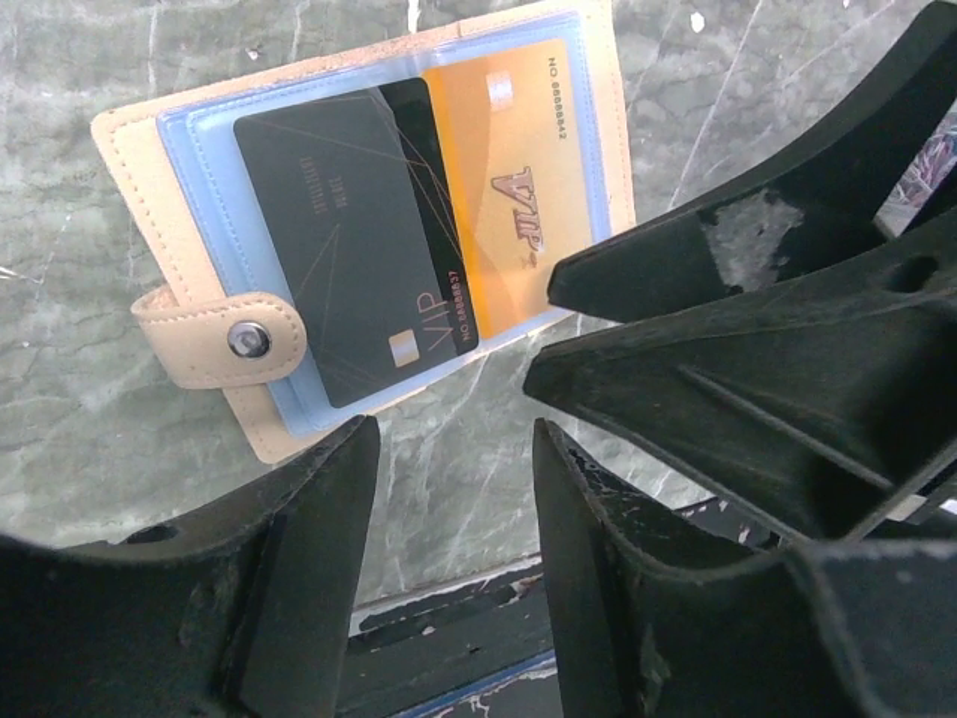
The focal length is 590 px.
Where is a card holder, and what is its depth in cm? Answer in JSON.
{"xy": [201, 225], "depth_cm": 14.7}
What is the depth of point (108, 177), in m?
0.140
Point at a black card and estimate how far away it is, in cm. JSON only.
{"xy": [347, 175], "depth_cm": 16.0}
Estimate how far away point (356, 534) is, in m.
0.127
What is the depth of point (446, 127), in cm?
17.2
